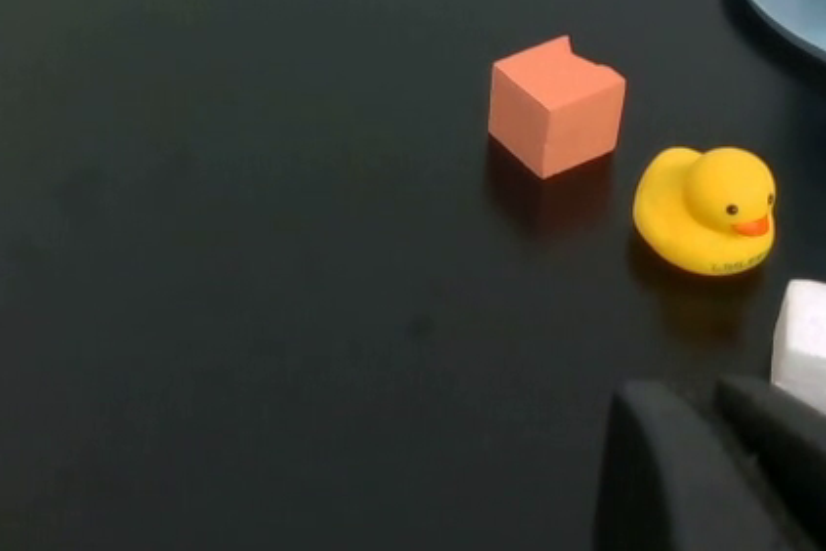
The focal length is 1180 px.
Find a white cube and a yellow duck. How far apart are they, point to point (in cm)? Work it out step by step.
White cube: pixel (817, 346), depth ≈ 37.5 cm
Yellow duck: pixel (700, 202), depth ≈ 42.5 cm
Difference in the image plane ≈ 4.7 cm
Depth difference = 42.5 - 37.5 = 5.0 cm
Straight-line distance = √(difference in the image plane² + depth difference²) = √(4.7² + 5.0²) = 6.9 cm
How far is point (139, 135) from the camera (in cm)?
52.2
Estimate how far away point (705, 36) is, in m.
0.543
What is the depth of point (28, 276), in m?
0.460
